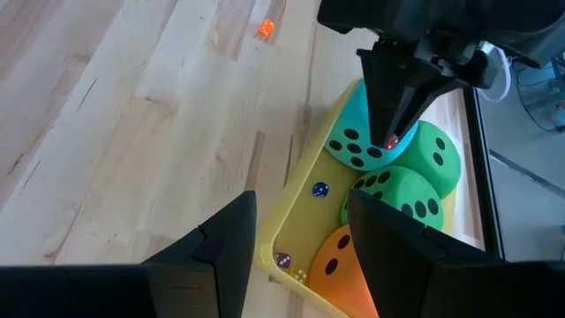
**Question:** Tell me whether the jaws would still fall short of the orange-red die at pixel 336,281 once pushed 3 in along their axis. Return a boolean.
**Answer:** True

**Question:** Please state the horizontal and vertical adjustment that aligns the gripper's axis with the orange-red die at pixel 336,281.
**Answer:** 1.5 in right and 5.1 in down

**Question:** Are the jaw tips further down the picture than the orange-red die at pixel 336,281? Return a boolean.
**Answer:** False

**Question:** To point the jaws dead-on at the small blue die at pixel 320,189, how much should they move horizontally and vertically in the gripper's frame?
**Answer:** 1.4 in right and 3.8 in down

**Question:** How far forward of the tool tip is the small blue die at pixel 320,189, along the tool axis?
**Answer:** 8.2 in

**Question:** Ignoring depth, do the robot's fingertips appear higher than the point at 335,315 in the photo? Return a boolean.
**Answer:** True

